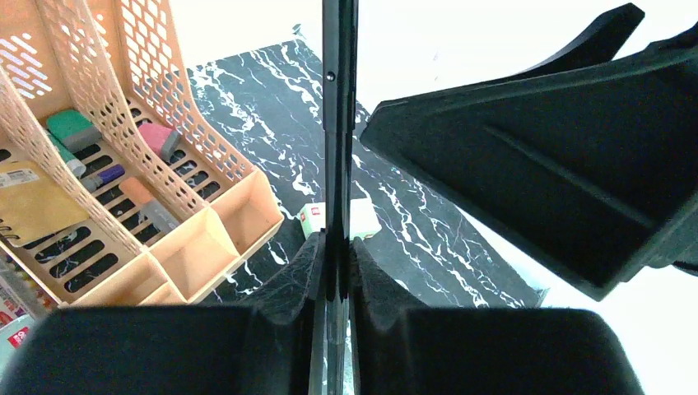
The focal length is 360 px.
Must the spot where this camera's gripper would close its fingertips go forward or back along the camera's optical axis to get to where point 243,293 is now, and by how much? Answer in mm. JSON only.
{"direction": "forward", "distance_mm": 311}

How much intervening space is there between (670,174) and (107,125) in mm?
531

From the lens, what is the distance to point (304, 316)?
0.236 ft

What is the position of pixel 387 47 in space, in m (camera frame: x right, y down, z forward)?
(0.084, -0.288, 0.664)

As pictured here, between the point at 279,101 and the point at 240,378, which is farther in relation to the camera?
the point at 279,101

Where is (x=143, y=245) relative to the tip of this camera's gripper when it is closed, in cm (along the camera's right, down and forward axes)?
(-20.0, 2.8, 21.0)

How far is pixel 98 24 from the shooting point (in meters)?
0.430

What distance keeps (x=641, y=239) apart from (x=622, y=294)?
645mm

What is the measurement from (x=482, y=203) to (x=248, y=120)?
0.555 m

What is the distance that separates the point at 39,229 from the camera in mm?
381

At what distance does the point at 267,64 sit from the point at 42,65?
14.08 inches

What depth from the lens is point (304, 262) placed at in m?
0.111

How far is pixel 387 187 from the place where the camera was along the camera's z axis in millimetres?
643

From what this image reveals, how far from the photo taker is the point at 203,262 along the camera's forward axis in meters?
0.437

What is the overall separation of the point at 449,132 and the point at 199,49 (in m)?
0.660

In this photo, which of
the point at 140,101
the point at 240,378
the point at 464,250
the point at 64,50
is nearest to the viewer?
the point at 240,378

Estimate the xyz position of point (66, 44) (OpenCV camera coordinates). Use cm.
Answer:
(-30.1, -17.0, 38.3)

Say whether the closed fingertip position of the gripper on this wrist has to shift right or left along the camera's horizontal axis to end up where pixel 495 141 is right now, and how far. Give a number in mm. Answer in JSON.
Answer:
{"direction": "right", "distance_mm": 44}

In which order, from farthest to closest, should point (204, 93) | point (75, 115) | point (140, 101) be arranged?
point (204, 93)
point (140, 101)
point (75, 115)

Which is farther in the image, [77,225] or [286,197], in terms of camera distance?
[286,197]

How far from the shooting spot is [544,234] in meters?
0.099

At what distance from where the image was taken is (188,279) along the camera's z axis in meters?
0.422

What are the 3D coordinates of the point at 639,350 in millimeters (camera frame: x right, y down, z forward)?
(516, 260, 609)

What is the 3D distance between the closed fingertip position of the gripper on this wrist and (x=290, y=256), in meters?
0.373

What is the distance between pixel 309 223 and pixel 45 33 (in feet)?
1.232

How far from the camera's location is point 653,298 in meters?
0.555

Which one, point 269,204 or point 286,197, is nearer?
point 269,204
